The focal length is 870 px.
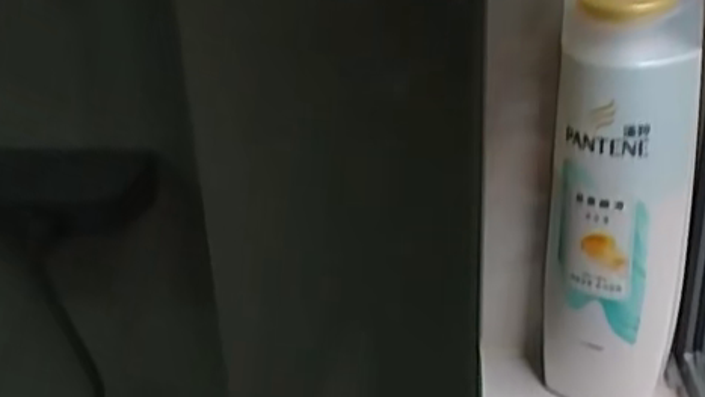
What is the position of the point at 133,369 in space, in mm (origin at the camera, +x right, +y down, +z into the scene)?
(-299, 233, 1206)

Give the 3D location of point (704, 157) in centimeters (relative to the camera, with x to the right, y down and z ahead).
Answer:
(16.4, -1.9, 39.6)

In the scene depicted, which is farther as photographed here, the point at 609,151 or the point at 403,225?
the point at 403,225

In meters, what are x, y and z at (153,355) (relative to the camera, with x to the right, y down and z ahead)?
(-0.269, 0.212, 1.191)

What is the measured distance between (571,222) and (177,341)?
33.44 inches

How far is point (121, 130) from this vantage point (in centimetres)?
107.9

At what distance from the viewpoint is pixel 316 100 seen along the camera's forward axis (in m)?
0.798

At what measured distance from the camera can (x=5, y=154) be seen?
1.175 m

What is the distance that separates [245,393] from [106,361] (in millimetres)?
194

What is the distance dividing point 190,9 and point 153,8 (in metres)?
0.065

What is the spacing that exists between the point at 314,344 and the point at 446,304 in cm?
21.9

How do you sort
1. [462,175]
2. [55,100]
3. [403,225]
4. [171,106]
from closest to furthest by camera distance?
[462,175]
[403,225]
[171,106]
[55,100]

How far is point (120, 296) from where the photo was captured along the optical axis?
1.136 meters

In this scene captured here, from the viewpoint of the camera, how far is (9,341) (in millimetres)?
1185

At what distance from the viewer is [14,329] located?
117.2cm

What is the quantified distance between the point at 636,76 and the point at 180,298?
0.860 meters

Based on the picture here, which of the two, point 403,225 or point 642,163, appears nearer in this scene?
point 642,163

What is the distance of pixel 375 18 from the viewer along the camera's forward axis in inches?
25.49

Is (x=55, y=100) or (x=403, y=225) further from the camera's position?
(x=55, y=100)

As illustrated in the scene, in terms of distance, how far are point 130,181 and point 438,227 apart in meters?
0.421

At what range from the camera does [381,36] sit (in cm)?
66.7

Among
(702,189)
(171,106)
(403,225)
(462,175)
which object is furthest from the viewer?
(171,106)

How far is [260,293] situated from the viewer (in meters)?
1.100
